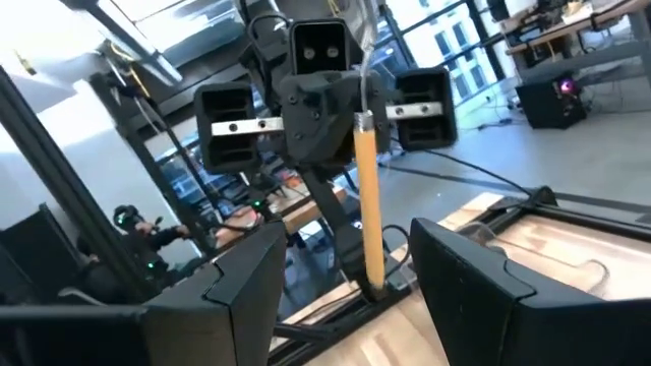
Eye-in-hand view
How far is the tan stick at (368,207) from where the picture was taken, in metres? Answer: I'd say 0.180 metres.
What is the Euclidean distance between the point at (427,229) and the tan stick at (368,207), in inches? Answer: Best guess: 3.0 inches.
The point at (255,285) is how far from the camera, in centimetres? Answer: It's 7.4 centimetres away.
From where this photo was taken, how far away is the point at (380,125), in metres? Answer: Looks like 0.227 metres.
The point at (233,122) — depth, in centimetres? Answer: About 22.4 centimetres.
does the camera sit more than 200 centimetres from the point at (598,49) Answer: yes
